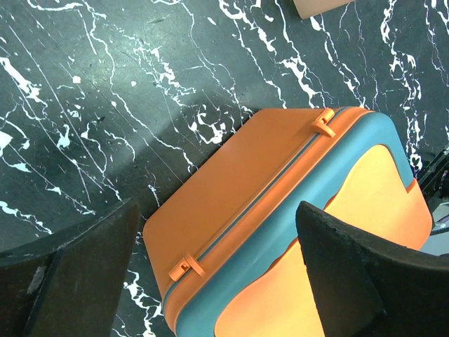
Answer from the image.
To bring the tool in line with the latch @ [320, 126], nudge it right.
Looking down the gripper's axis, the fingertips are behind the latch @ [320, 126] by 7.0 centimetres.
